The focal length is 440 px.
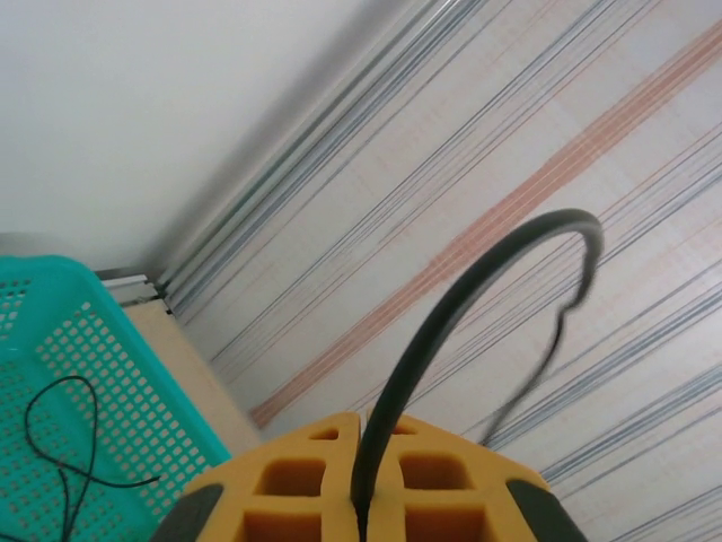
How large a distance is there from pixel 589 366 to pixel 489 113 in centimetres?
33.9

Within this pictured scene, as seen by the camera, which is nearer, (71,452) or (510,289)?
(71,452)

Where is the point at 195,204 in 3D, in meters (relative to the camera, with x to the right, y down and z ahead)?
(-0.249, -0.098, 0.679)

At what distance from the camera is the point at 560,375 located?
1.819 feet

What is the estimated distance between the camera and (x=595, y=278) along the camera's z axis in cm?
52.8

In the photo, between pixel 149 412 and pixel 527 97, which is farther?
pixel 527 97

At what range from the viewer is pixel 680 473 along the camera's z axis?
52.4 centimetres

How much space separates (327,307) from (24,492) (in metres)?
0.386

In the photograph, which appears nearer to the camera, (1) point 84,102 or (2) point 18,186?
(1) point 84,102

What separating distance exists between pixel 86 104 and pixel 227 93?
164 millimetres

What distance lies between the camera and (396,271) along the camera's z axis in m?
0.605

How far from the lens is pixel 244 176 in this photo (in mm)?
652

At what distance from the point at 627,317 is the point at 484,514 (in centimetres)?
56.3

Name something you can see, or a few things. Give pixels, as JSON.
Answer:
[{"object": "black cable", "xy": [451, 294]}]

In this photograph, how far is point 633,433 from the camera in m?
0.535

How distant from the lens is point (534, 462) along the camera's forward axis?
0.575 meters

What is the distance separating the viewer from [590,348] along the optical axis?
541mm

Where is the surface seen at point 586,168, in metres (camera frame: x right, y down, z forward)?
(0.275, -0.119, 0.522)
